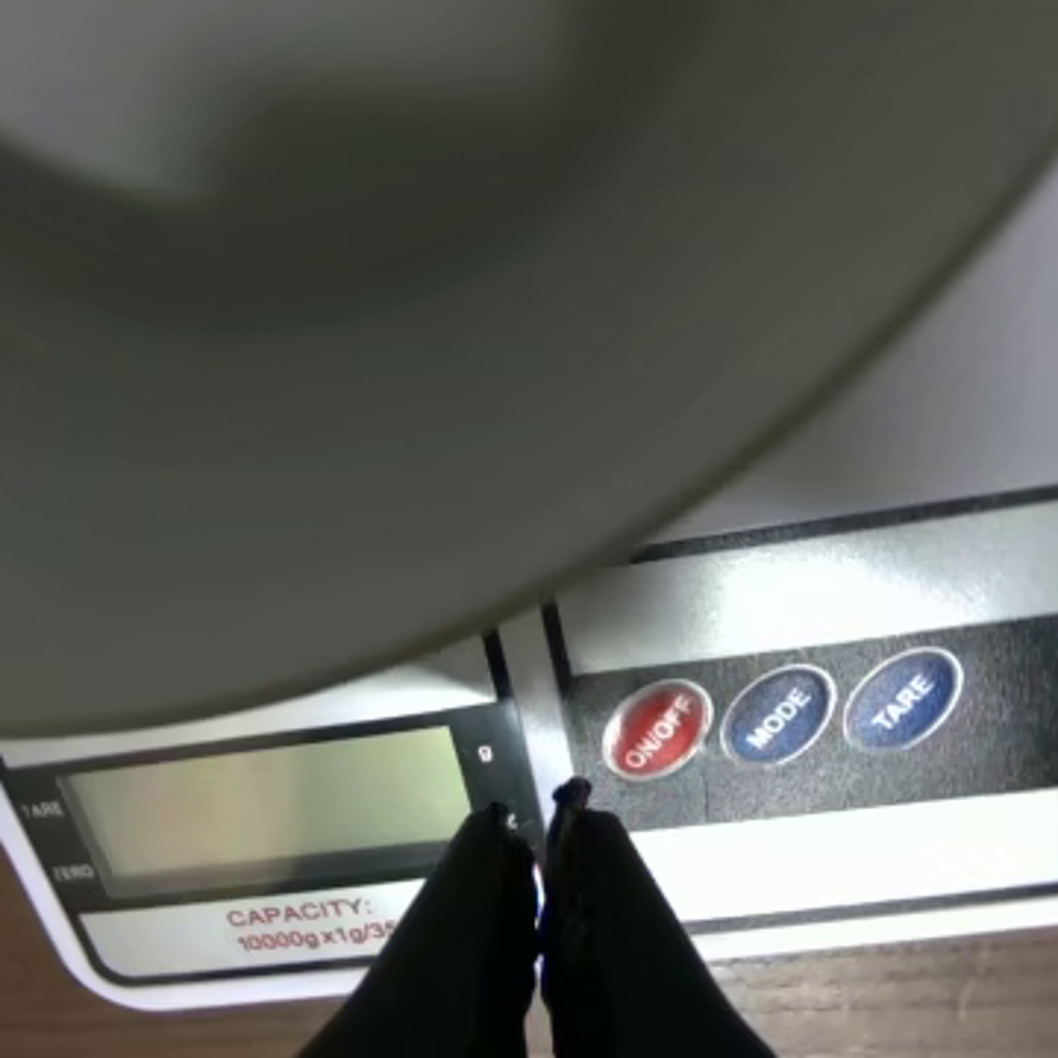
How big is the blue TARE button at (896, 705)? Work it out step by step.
Real size ≈ 1.5 cm
Endpoints: (858, 745), (949, 653)
Size in the image = sqrt((949 - 858)^2 + (745 - 653)^2) = 129 px
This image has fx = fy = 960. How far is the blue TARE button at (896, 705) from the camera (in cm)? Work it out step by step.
Depth = focal length * real size / size in the image = 960 * 1.5 / 129 = 11.2 cm
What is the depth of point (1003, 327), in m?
0.10
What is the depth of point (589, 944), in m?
0.07
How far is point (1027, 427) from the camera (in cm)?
9.9
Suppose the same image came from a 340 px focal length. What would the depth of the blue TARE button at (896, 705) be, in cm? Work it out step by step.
Depth = focal length * real size / size in the image = 340 * 1.5 / 129 = 4.0 cm
